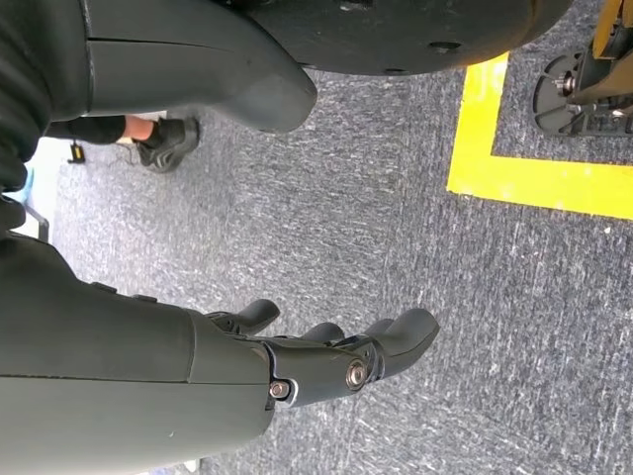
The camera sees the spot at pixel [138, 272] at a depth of 1029 millimeters.
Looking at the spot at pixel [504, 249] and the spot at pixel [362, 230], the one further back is the spot at pixel [362, 230].
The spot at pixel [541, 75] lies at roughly 403 millimeters from the camera.
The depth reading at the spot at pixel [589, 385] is 379 millimeters.
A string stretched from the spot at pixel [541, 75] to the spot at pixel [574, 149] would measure 77 millimeters.
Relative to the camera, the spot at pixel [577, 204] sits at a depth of 386 millimeters.
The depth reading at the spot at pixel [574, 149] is 387 millimeters.
